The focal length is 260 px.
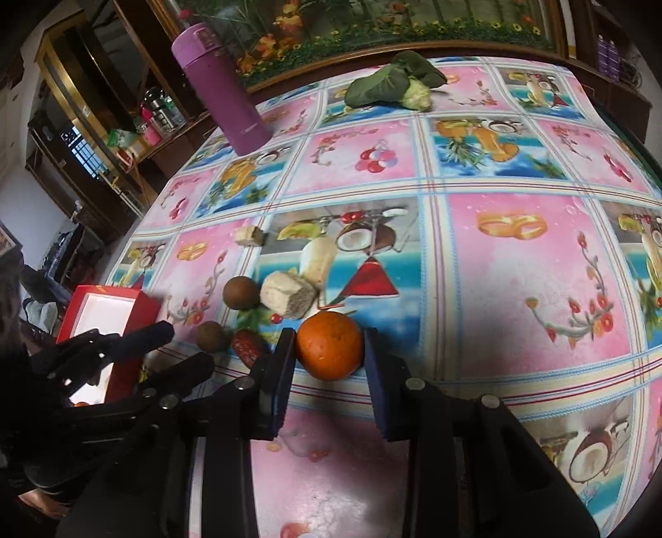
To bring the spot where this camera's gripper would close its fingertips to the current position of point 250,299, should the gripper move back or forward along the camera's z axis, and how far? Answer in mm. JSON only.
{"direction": "forward", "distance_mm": 34}

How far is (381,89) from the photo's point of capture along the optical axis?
10.43 inches

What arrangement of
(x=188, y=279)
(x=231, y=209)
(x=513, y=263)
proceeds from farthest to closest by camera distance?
(x=231, y=209), (x=188, y=279), (x=513, y=263)

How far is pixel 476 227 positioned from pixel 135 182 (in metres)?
2.37

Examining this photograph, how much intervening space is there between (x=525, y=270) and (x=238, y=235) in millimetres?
206

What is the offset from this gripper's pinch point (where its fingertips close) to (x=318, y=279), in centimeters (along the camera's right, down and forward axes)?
(-0.7, -3.2, 3.7)

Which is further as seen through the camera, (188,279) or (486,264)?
(188,279)

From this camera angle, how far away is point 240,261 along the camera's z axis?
0.672 ft

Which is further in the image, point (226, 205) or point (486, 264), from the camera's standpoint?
point (226, 205)

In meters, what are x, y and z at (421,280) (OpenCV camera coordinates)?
(0.054, 0.005, 0.139)

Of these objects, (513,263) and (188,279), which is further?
(188,279)

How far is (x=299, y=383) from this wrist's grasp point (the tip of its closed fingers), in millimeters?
30

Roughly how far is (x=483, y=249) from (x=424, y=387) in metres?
0.10

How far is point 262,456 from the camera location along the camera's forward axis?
111mm

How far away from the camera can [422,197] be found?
0.17 metres

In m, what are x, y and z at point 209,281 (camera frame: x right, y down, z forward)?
(-0.104, 0.007, 0.207)

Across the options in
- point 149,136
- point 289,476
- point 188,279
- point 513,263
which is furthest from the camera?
point 149,136

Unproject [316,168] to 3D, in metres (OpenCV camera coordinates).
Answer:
(-0.012, -0.107, 0.246)

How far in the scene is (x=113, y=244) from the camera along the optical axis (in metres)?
2.84

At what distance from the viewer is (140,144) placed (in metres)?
1.31

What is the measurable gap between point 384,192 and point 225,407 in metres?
0.18

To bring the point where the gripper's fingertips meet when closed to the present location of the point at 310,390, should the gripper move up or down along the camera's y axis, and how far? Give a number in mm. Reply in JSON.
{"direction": "down", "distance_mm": 27}

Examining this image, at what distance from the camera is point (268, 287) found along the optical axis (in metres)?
0.14

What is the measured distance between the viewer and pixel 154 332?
151 mm

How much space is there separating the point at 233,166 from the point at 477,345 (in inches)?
14.67

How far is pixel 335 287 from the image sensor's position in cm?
15.7

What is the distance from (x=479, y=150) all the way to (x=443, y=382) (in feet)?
0.66
